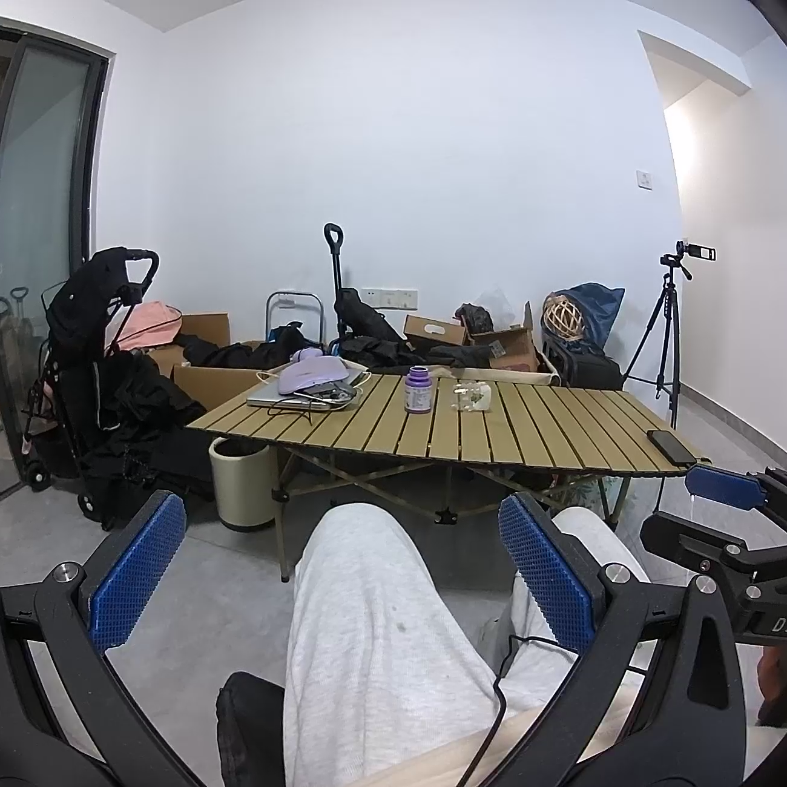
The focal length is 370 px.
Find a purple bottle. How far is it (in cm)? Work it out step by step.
Location: (418, 391)
Edge pixels: (418, 366), (418, 413)
Span in pixels = 413 - 366 = 47 px
Real span ≈ 10.4 cm
Depth = focal length · real span / span in pixels = 370 · 10.4 / 47 = 81.9 cm
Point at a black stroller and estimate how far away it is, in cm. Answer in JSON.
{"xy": [102, 364], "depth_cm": 107.5}
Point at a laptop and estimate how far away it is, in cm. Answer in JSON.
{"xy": [276, 400], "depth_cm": 87.7}
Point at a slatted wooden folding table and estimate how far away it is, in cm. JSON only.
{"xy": [525, 424], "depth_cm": 73.7}
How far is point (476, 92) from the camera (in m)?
1.238
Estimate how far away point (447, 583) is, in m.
0.894
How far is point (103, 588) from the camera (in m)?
0.060
